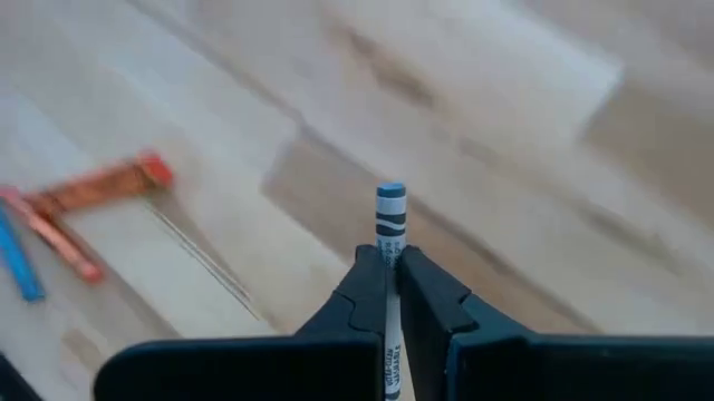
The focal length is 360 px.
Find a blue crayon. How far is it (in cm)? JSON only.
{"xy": [11, 248], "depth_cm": 21.1}
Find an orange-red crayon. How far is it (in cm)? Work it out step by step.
Pixel: (119, 182)
Endpoints: (94, 172), (103, 202)
Apparent size = √((103 − 94)² + (202 − 172)²) = 31 px
Real size ≈ 1.7 cm
Depth = focal length × real size ÷ apparent size = 360 × 1.7 ÷ 31 = 19.7 cm
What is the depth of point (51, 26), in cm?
21.0
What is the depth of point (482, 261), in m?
0.154
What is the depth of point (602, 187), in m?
0.143
